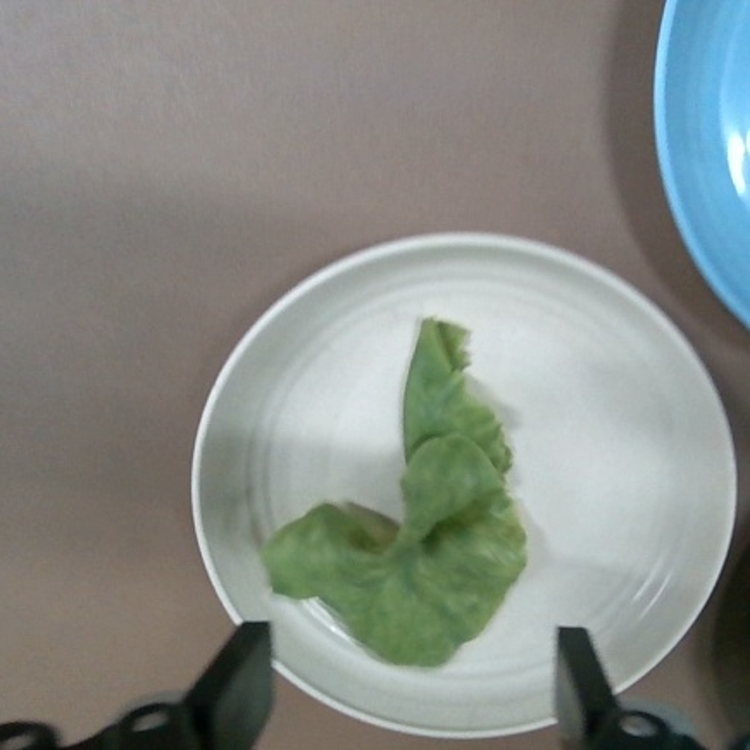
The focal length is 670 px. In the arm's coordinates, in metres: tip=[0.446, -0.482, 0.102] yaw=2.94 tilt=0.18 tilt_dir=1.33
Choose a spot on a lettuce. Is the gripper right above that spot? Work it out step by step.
Lettuce: pixel (412, 528)
Where the gripper would land: (428, 528)
Offset right in the picture ≈ -0.006 m
Offset up in the picture ≈ 0.000 m
Picture right, in the arm's axes = (cos(yaw), sin(yaw)) = (cos(2.94), sin(2.94)) = (-0.980, 0.200)
Picture up, in the arm's axes = (-sin(yaw), cos(yaw)) = (-0.200, -0.980)
Move = offset right × picture right + offset up × picture up = -0.006 × (-0.980, 0.200) + 0.000 × (-0.200, -0.980) = (0.006, -0.001) m
Target = tip + move = (0.446, -0.482) + (0.006, -0.001) = (0.452, -0.483) m
Distance to move = √(0.006² + (-0.001)²) = 0.006 m
Lined up (within 0.02 m)? 0.006 < 0.02, so yes
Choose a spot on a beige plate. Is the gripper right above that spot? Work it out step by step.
Beige plate: pixel (640, 431)
Where the gripper would land: (428, 528)
Offset right in the picture ≈ 0.079 m
Offset up in the picture ≈ 0.032 m
Picture right, in the arm's axes = (cos(yaw), sin(yaw)) = (cos(2.94), sin(2.94)) = (-0.980, 0.200)
Picture up, in the arm's axes = (-sin(yaw), cos(yaw)) = (-0.200, -0.980)
Move = offset right × picture right + offset up × picture up = 0.079 × (-0.980, 0.200) + 0.032 × (-0.200, -0.980) = (-0.084, -0.016) m
Target = tip + move = (0.446, -0.482) + (-0.084, -0.016) = (0.362, -0.498) m
Distance to move = √((-0.084)² + (-0.016)²) = 0.086 m
Lined up (within 0.02 m)? 0.086 ≥ 0.02, so no
